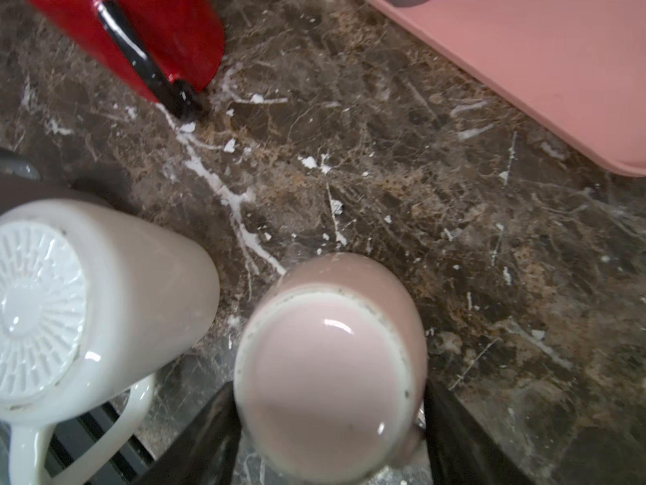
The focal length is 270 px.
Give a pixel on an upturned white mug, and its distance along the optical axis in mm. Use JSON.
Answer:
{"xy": [71, 302], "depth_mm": 113}

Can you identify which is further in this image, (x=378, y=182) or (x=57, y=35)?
(x=57, y=35)

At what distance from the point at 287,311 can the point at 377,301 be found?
27 mm

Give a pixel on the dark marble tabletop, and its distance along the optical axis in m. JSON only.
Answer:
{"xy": [491, 251], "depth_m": 0.167}

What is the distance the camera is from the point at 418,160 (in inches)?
7.10

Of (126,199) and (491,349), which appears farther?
(126,199)

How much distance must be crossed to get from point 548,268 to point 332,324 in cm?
15.8

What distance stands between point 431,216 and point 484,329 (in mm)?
72

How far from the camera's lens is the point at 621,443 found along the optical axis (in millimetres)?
145

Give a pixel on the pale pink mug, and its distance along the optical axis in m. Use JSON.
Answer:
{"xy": [330, 369], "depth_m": 0.079}

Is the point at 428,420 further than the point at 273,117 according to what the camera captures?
No

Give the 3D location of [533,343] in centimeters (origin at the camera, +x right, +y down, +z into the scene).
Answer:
(12.6, 5.6, 15.7)

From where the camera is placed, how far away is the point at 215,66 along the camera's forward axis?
21.2cm

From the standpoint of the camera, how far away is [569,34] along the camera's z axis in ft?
0.553

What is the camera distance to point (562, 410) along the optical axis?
152 mm

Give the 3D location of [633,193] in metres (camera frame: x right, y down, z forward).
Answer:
(0.188, -0.028, 0.156)

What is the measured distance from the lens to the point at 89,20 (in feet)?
0.493

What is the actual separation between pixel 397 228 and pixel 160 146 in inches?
7.52

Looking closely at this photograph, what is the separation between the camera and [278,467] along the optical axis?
0.080 m

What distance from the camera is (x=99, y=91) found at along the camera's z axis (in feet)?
0.765
